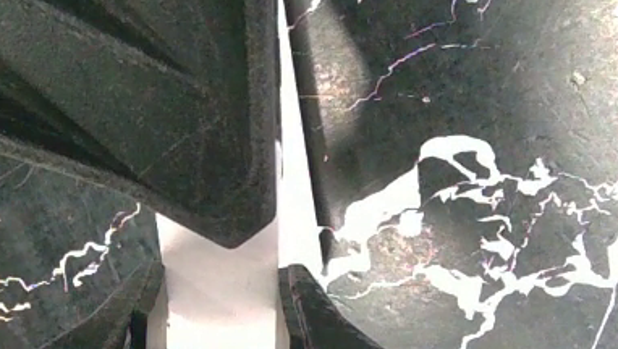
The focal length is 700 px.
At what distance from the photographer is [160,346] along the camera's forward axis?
0.123 meters

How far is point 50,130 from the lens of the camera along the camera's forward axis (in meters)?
0.104

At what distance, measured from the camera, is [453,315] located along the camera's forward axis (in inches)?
8.23

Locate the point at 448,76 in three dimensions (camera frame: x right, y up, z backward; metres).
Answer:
(0.037, 0.026, -0.193)

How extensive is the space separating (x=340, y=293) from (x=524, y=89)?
81 mm

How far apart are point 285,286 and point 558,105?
100 millimetres

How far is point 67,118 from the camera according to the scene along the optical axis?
104mm

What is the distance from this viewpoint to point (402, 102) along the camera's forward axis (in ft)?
0.651

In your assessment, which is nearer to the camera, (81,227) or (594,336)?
(594,336)

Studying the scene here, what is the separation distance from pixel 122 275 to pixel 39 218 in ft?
0.122

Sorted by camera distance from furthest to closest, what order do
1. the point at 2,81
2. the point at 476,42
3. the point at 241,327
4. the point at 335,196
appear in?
the point at 335,196, the point at 476,42, the point at 241,327, the point at 2,81

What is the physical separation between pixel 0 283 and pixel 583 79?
0.212m

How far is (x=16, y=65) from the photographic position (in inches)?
3.80

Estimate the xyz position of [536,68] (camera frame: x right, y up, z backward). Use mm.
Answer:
(58, 27, -186)

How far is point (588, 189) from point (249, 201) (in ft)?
0.352

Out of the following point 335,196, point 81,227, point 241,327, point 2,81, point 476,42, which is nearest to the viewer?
point 2,81

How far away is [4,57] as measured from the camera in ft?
0.313

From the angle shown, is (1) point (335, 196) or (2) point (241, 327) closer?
(2) point (241, 327)

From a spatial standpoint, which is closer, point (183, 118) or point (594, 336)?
point (183, 118)

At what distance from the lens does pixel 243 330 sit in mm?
152

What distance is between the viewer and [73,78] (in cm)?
10.0

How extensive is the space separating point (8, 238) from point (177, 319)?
5.19 inches

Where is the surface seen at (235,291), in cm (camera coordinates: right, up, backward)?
(-1.6, -2.5, -14.6)
